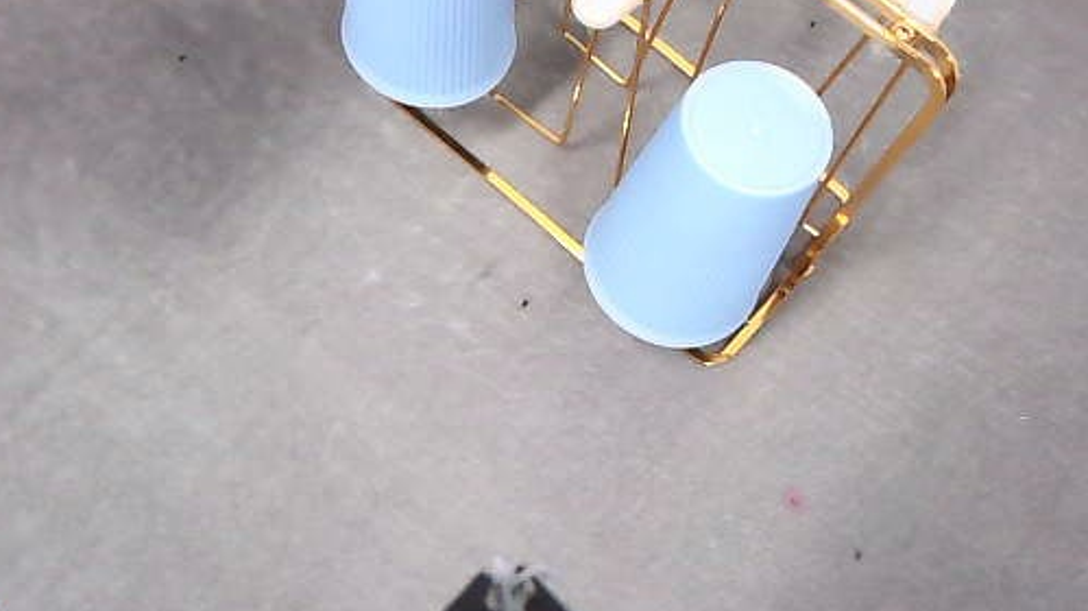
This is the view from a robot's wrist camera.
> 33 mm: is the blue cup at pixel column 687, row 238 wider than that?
yep
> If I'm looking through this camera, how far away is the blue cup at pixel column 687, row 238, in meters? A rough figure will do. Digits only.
0.37
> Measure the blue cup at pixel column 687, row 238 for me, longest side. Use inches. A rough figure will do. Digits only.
5
